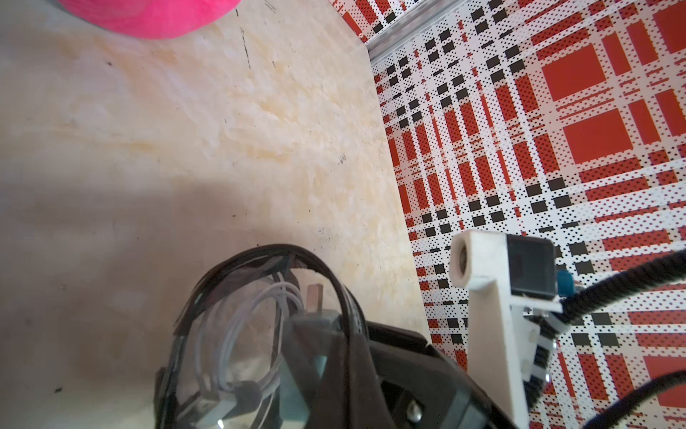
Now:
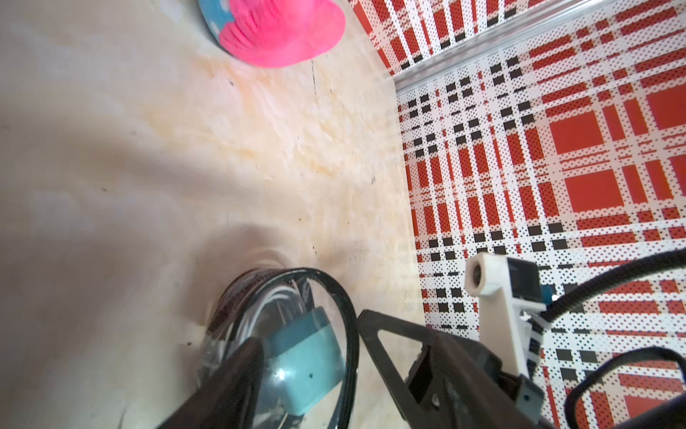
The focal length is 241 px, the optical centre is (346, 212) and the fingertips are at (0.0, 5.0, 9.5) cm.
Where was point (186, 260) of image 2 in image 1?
[46, 289]
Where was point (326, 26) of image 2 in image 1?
out of view
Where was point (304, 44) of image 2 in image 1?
[195, 2]
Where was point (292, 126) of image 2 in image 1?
[214, 108]
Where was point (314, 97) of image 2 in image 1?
[248, 71]
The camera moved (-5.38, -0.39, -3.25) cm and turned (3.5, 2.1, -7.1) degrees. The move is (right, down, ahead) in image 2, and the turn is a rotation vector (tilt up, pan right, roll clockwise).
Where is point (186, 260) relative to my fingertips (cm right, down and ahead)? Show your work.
Same point in image 1: (46, 289)
Lens distortion: small
With the camera's turn undone = (46, 289) rotated by (-3.5, -2.1, 7.1) degrees = (8, 269)
Shift in x = 8 - 186 = -178 px
Pixels from centre = 8 - 346 = -338 px
Depth = (focal length * move right - pixels from centre * move ahead) / shift = (241 * (-5.38) - (-338) * (-3.25)) / (-178) = (-1296.58 - 1098.5) / (-178) = -2395.08 / (-178) = 13.5 cm
Right of the camera ≈ -9.0 cm
Down from the camera ≈ 2.5 cm
From the fingertips = (right, down, depth) - fingertips = (-9.0, 2.5, 13.5) - (0.0, 5.0, 9.5) = (-9.0, -2.5, 4.0) cm
Would the fingertips close on that exact spot? no
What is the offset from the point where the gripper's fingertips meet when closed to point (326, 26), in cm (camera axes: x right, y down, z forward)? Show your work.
Same point in image 1: out of view, so can't triangulate
Depth by eye ≈ 18.9 cm
Right of the camera ≈ -1.6 cm
Down from the camera ≈ -13.6 cm
From the fingertips = (right, down, depth) - fingertips = (-1.6, -13.6, 18.9) - (0.0, 5.0, 9.5) = (-1.6, -18.6, 9.4) cm
Would the fingertips close on that exact spot? no
